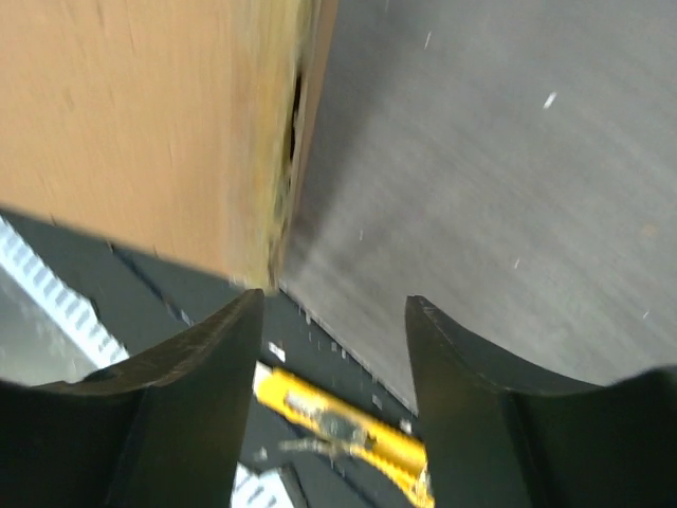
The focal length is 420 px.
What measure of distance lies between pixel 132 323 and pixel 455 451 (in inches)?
9.82

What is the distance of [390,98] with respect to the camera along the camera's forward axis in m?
0.25

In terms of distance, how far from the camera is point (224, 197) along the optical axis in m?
0.19

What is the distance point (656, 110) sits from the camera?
0.23 m

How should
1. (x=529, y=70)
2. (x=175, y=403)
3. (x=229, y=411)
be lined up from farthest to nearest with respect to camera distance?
(x=529, y=70) → (x=229, y=411) → (x=175, y=403)

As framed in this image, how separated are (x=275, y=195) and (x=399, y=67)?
0.412 feet

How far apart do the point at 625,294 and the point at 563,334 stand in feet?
0.14

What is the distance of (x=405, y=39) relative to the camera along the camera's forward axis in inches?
9.84

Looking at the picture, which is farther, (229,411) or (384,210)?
(384,210)

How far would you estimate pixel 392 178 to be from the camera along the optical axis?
0.25m

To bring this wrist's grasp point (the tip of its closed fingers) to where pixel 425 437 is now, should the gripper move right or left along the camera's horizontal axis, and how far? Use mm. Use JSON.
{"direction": "right", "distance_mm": 27}

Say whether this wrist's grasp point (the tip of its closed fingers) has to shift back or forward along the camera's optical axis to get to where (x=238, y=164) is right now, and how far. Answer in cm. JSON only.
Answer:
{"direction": "forward", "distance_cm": 3.8}

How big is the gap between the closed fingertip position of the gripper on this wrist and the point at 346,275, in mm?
107

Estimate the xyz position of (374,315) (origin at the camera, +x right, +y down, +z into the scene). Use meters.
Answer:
(0.021, 0.038, 0.254)

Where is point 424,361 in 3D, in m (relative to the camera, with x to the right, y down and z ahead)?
(0.024, 0.030, 0.115)

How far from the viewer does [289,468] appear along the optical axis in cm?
25.9

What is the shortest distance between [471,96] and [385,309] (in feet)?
0.45

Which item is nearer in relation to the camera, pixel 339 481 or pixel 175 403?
pixel 175 403

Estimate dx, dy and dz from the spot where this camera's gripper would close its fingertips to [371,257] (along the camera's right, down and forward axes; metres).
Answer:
(0.022, -0.015, 0.105)

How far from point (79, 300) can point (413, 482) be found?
0.25 metres

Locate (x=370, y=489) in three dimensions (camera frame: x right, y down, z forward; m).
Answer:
(0.019, 0.146, 0.255)

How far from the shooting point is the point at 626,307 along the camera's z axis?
0.766ft

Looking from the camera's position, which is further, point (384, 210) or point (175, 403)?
point (384, 210)

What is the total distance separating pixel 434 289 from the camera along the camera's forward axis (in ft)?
0.82

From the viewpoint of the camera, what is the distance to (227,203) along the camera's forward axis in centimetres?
19.0

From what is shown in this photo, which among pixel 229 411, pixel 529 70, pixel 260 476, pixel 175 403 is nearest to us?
pixel 175 403

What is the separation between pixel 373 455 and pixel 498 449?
0.671 feet
